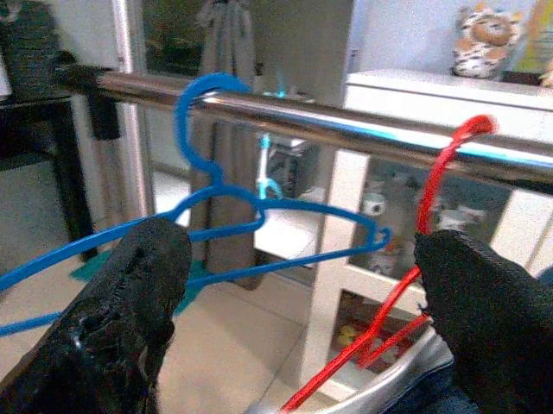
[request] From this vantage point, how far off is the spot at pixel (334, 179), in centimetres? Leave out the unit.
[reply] 72.0
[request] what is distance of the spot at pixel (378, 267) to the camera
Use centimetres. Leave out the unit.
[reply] 79.6
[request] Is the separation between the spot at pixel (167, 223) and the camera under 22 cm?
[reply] Yes.
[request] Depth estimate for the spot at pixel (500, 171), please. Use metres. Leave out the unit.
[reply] 0.147
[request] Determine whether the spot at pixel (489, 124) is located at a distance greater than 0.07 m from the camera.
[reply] Yes.
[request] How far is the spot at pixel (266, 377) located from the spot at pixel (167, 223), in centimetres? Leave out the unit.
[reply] 108.1
